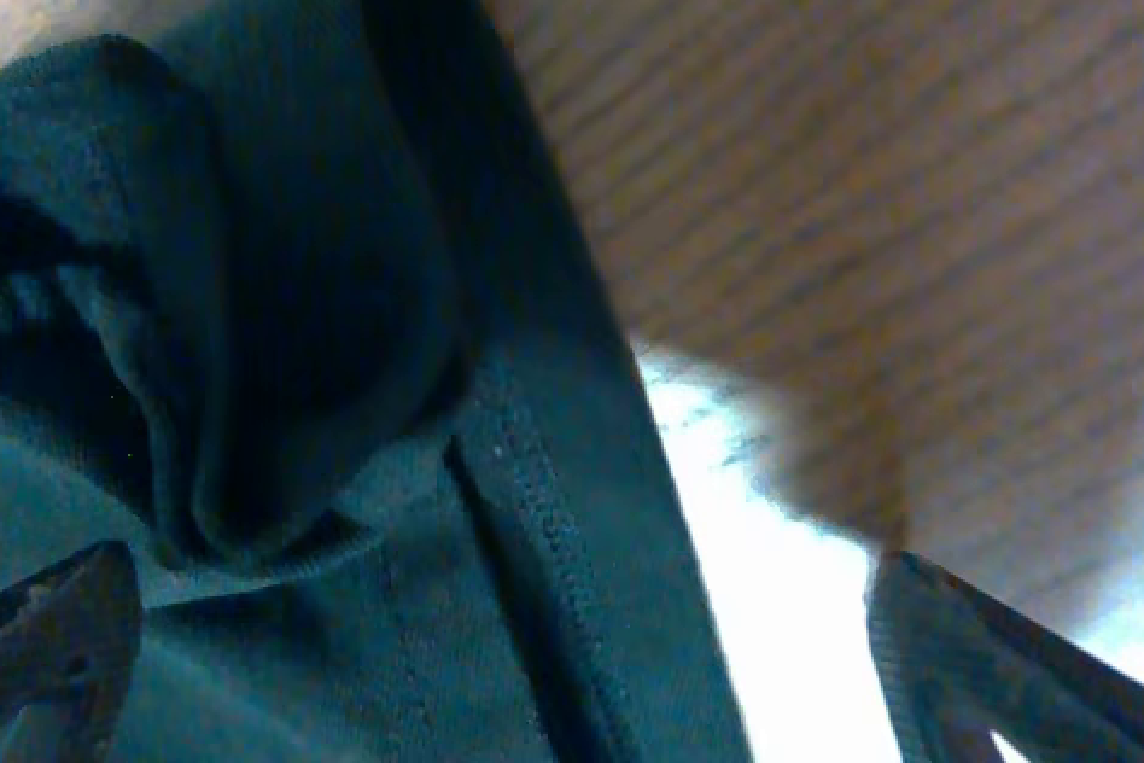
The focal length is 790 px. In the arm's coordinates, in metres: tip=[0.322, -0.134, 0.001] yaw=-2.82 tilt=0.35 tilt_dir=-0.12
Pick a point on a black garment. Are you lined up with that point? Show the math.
Black garment: pixel (206, 329)
Where the gripper would land: (539, 548)
Error right in the image: about -0.050 m
Error up in the image: about 0.027 m
Image right, in the arm's axes = (cos(yaw), sin(yaw)) = (cos(-2.82), sin(-2.82)) = (-0.949, -0.316)
Image up, in the arm's axes = (-sin(yaw), cos(yaw)) = (0.316, -0.949)
Move = error right * image right + error up * image up = -0.050 * (-0.949, -0.316) + 0.027 * (0.316, -0.949) = (0.056, -0.010) m
New position = tip + move = (0.322, -0.134) + (0.056, -0.010) = (0.378, -0.144) m
Length of the move = sqrt(0.056^2 + (-0.010)^2) = 0.057 m
Lined up (within 0.02 m)? 0.057 >= 0.02, so no
